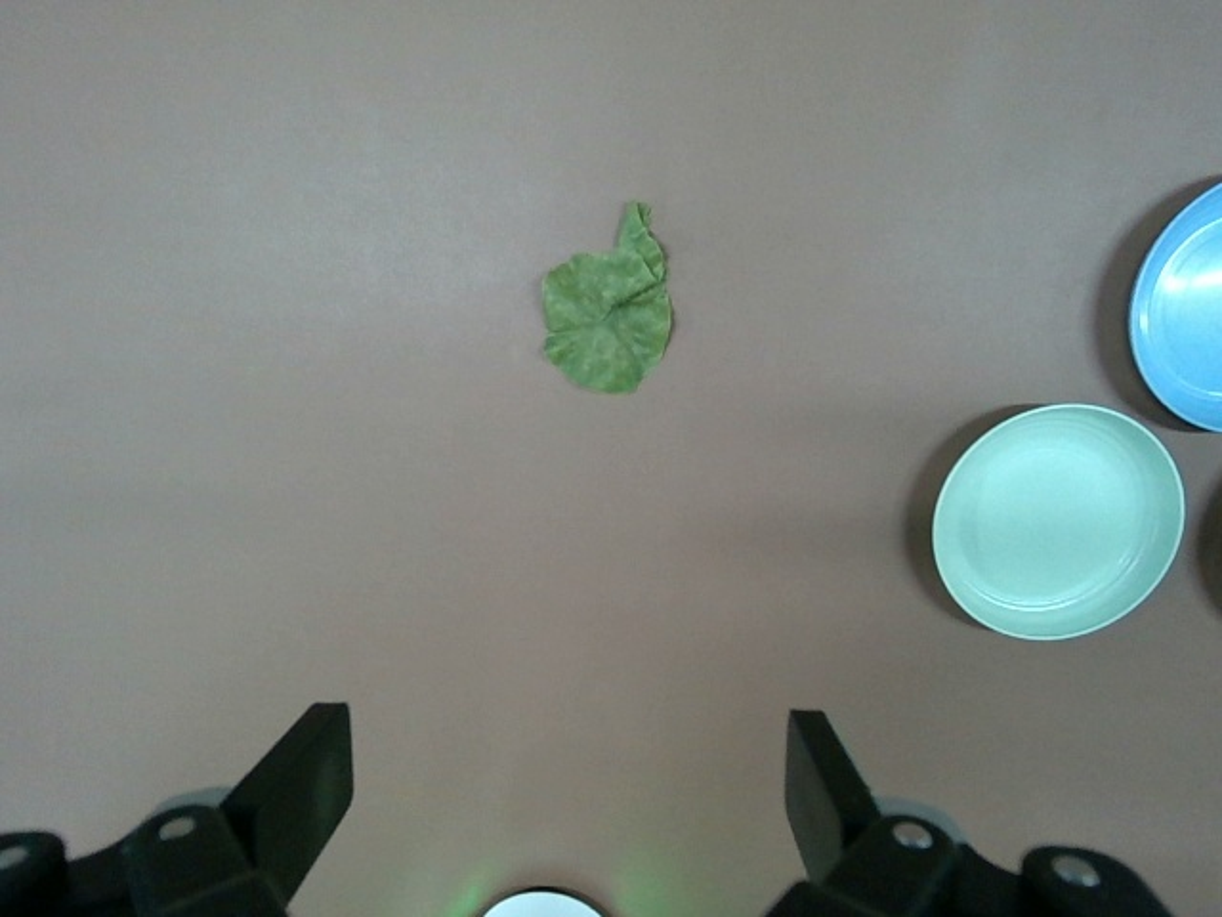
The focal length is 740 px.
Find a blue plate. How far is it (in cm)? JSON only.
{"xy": [1188, 325], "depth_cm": 57.0}
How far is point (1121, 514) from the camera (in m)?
0.599
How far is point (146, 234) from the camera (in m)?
0.597
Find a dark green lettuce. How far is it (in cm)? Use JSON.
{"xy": [608, 321], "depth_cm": 59.1}
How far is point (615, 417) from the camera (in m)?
0.612
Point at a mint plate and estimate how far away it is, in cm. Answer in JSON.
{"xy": [1060, 522], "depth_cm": 60.3}
